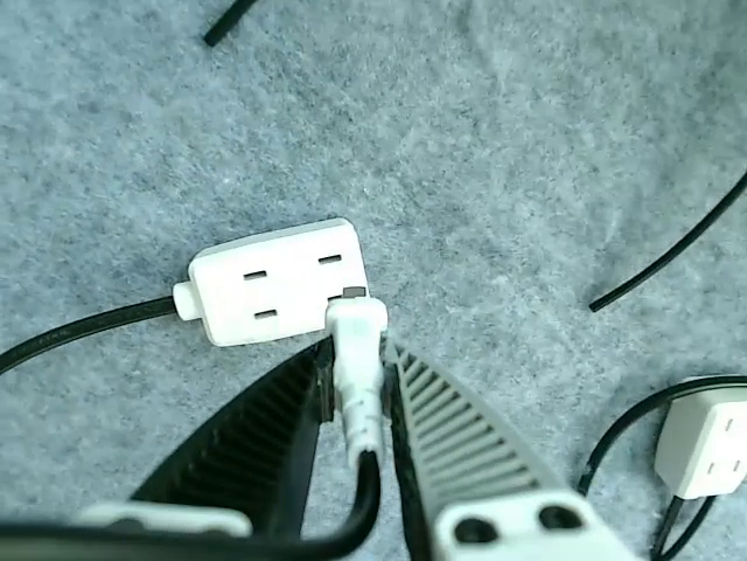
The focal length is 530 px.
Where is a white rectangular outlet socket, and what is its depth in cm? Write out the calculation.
Location: (274, 283)
Edges: (175, 306), (363, 266)
Apparent size = √((363 − 175)² + (306 − 266)²) = 192 px
Physical size ≈ 5.7 cm
Distance = focal length × physical size / apparent size = 530 × 5.7 / 192 = 15.7 cm
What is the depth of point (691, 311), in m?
0.202
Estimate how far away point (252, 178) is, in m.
0.159
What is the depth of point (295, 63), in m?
0.150
